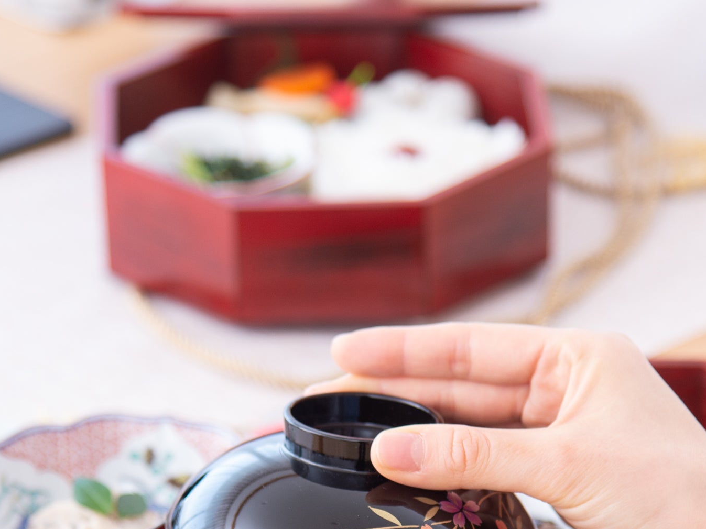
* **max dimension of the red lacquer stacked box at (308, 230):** 0.182 m.
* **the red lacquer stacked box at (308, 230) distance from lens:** 0.836 m.
